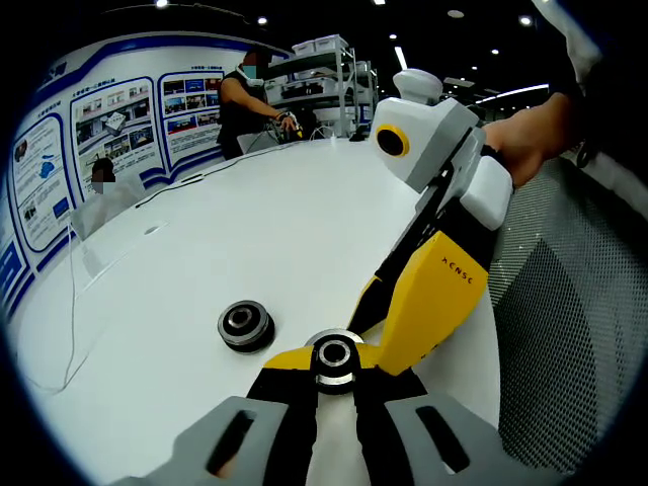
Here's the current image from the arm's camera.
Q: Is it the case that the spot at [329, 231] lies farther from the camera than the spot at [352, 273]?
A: Yes
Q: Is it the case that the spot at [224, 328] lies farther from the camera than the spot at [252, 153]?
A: No
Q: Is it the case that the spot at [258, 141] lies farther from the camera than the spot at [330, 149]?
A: Yes
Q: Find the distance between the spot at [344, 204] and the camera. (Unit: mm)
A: 357 millimeters
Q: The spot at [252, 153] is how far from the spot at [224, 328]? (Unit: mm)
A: 1363 millimeters
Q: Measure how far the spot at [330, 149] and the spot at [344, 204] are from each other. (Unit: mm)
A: 734 millimeters
